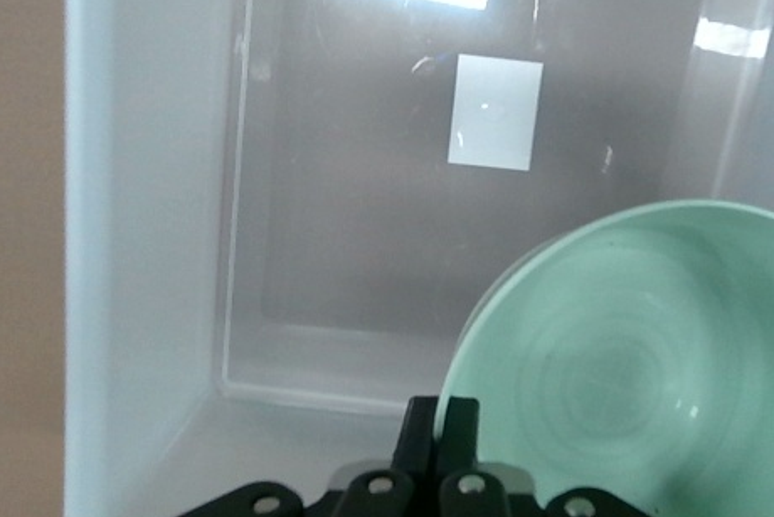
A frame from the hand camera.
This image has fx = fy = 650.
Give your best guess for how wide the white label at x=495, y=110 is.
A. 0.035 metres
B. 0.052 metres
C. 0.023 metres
A.
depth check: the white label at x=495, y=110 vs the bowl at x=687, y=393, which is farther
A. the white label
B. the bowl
A.
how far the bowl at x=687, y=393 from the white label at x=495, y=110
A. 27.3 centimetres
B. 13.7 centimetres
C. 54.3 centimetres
B.
